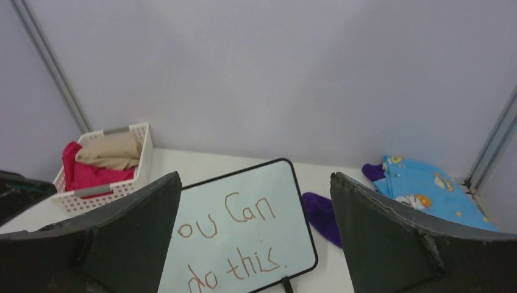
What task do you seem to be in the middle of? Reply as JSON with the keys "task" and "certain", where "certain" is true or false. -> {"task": "handling cloth items, perhaps putting them into a basket", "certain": false}
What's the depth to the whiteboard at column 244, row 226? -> Approximately 44.9 cm
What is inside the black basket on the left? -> The basket on the left is white, not black, and it holds red and beige cloth.
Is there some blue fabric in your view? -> Yes, there is a light blue patterned fabric on the right.
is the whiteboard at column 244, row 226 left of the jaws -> Yes
